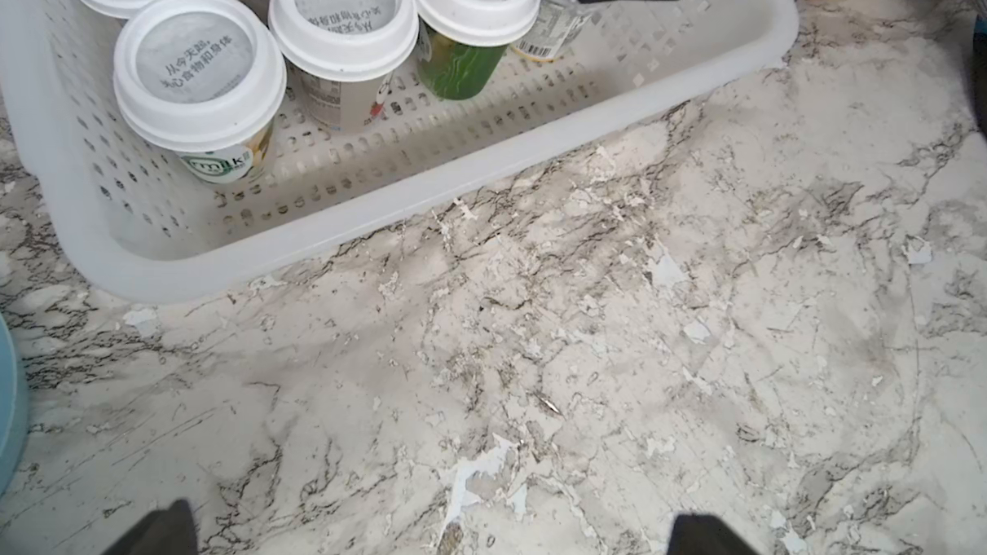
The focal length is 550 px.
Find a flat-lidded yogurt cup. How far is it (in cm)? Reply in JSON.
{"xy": [196, 57], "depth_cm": 23.4}
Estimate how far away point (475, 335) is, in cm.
29.8
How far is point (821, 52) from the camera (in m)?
0.433
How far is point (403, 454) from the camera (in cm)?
26.9
